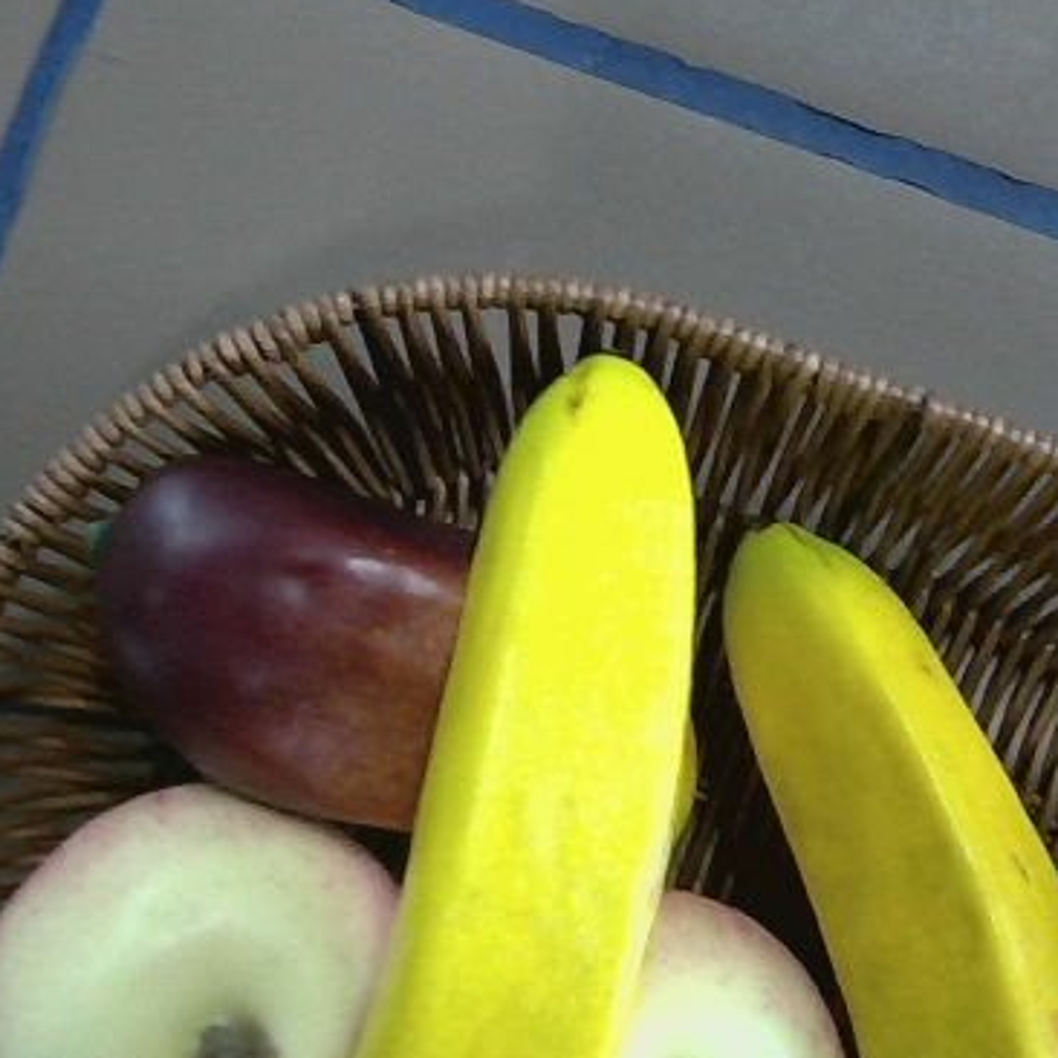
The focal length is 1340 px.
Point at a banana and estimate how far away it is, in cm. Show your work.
Location: (969, 981)
Edges: (810, 895), (1033, 824)
Size in the image = √((1033 - 810)² + (895 - 824)²) = 234 px
True size ≈ 3.9 cm
Distance = focal length × true size / size in the image = 1340 × 3.9 / 234 = 22.3 cm
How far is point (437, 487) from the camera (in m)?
0.28
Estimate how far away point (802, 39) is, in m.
0.30
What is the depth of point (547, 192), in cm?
29.7
